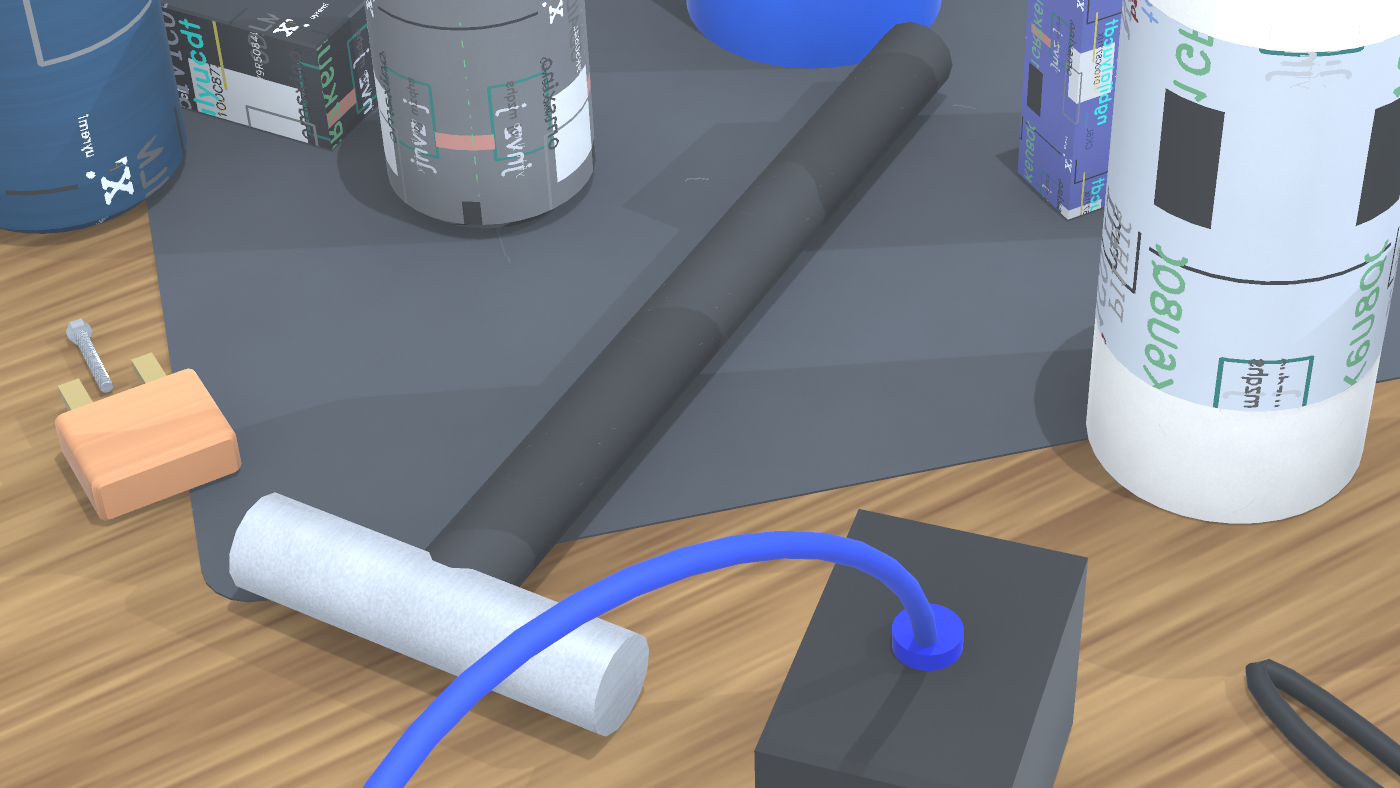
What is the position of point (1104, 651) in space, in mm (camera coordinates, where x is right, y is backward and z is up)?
(103, -664, -66)

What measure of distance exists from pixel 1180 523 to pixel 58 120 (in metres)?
0.350

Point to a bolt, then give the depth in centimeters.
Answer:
[91, 356], 75.8 centimeters

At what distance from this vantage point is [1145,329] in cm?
67.0

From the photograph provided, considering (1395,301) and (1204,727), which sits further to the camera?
(1395,301)

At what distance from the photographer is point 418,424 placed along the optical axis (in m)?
0.737

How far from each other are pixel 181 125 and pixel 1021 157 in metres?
0.265

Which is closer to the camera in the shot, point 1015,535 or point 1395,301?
point 1015,535

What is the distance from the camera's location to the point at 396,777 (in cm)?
40.0

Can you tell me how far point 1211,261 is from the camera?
2.109 feet

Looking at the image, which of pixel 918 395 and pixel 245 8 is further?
pixel 245 8

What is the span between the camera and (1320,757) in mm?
629

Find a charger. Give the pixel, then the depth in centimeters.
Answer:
(145, 439), 71.2 centimeters

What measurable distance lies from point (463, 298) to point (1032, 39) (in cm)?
18.7

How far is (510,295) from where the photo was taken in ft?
2.558

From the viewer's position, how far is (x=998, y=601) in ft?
1.946

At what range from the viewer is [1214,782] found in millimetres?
630

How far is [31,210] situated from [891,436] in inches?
10.85

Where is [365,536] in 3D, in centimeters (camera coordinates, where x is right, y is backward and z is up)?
(-8.5, -66.6, -3.6)
